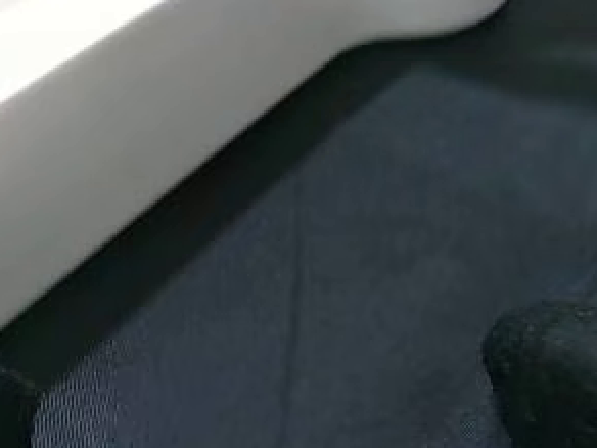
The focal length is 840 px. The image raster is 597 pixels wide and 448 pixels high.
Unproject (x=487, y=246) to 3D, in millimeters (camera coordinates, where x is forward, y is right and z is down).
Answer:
(142, 31, 4)

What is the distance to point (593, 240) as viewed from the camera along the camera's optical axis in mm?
143

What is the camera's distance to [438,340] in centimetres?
12.6

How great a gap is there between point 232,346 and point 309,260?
2.2cm

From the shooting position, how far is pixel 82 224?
12.7 centimetres

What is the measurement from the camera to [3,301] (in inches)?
4.65

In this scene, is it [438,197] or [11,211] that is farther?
[438,197]

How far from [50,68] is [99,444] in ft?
0.168

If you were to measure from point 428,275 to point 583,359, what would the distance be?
0.053 meters

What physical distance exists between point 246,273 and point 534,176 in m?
0.058

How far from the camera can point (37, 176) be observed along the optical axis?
11.2 centimetres

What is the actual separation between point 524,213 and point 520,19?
0.068m

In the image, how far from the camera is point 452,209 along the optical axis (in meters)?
0.149

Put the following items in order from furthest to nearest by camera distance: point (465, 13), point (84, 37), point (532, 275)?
point (465, 13), point (532, 275), point (84, 37)

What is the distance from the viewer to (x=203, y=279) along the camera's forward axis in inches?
5.31

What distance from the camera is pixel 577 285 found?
135mm

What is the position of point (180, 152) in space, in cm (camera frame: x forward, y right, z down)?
(14.3, -2.1, -1.2)

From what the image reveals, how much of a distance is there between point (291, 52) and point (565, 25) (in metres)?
0.072

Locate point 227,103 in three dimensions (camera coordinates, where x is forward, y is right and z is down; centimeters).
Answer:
(15.0, -1.3, -2.1)

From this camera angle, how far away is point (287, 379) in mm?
120

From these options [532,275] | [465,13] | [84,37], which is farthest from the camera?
[465,13]

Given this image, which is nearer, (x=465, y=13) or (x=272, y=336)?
(x=272, y=336)
